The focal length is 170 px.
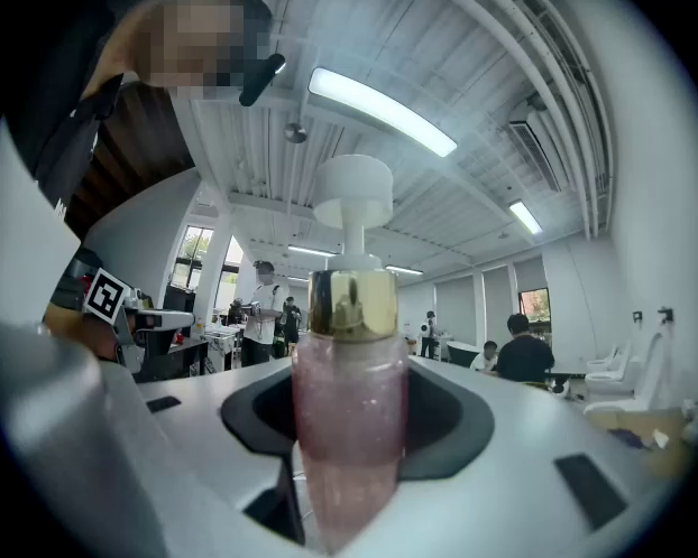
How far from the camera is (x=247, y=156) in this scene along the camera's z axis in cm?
160.3

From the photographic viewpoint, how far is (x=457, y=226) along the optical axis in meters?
2.71

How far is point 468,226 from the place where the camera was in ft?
8.66

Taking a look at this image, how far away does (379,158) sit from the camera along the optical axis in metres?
1.62

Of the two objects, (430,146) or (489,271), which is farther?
(489,271)

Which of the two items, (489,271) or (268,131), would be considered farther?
(489,271)

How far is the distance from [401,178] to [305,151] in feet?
3.87

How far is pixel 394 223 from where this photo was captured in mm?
2887

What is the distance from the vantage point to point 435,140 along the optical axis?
99.4 cm

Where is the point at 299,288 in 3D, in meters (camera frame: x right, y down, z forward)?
(-1.958, 0.376, 6.503)

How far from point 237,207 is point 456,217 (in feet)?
12.45

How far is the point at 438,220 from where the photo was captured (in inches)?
102.56

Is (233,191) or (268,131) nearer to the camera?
(268,131)

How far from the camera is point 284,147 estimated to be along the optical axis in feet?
5.01

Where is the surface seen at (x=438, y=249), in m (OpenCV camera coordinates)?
(2.004, -0.668, 3.501)

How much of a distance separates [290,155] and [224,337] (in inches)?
96.17

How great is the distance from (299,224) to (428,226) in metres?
2.45

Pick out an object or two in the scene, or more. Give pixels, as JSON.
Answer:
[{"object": "pink pump bottle", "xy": [349, 419]}]
